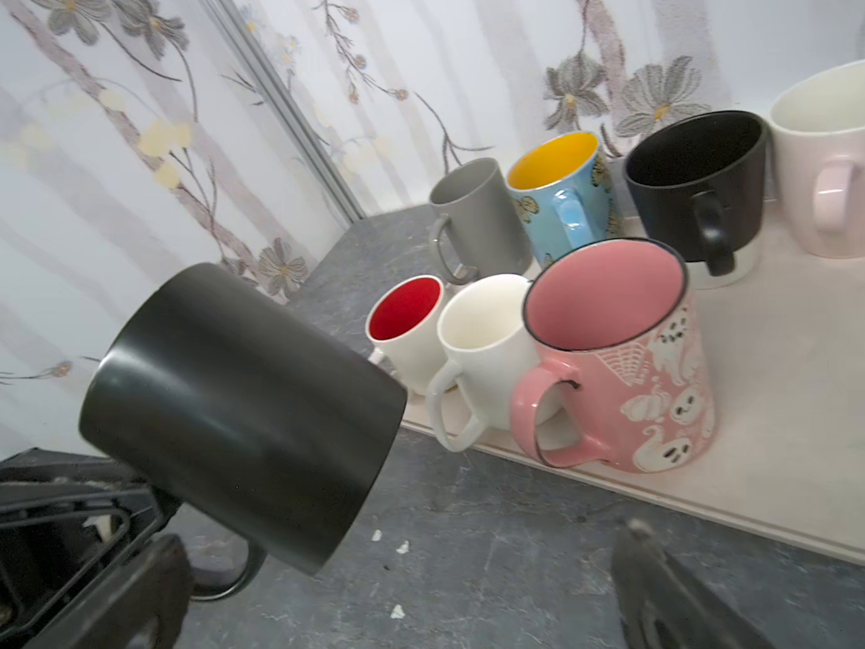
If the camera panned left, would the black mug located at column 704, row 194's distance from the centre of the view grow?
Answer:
yes
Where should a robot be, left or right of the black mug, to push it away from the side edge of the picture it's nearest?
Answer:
right
